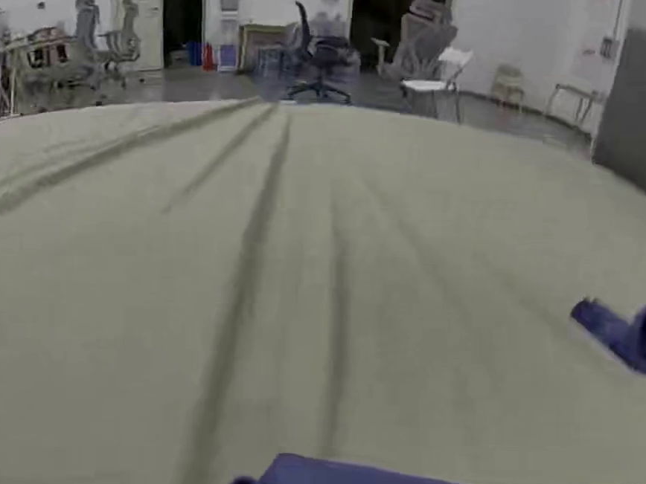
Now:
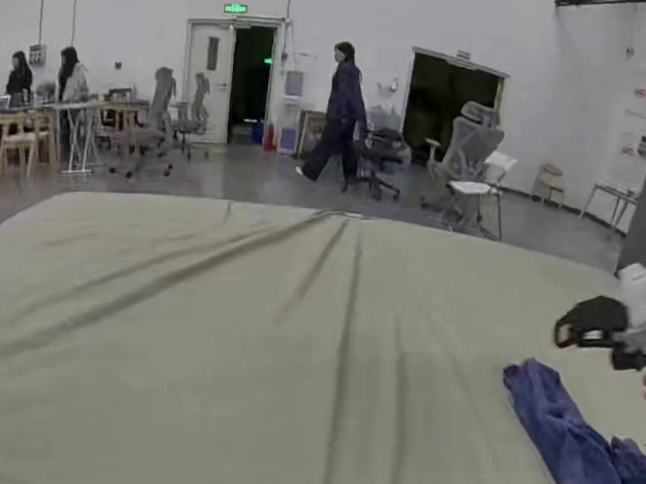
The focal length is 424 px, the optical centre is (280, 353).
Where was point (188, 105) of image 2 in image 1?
[118, 33]
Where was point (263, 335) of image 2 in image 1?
[145, 231]
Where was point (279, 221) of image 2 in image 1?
[190, 112]
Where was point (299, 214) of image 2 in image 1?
[217, 104]
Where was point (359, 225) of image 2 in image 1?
[291, 110]
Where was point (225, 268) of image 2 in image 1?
[116, 165]
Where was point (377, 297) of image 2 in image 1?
[308, 175]
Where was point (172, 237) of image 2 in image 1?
[62, 146]
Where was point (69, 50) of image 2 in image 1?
out of view
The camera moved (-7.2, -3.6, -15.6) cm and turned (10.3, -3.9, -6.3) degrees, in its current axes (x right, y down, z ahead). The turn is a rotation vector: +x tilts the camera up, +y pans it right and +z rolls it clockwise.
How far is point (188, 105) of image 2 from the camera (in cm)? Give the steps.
Match in image 1: (118, 33)
Lens distortion: too large to triangulate
Estimated depth ≈ 466.5 cm
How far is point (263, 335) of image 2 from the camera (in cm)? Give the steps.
Match in image 1: (145, 231)
Lens distortion: too large to triangulate
Estimated depth ≈ 57.6 cm
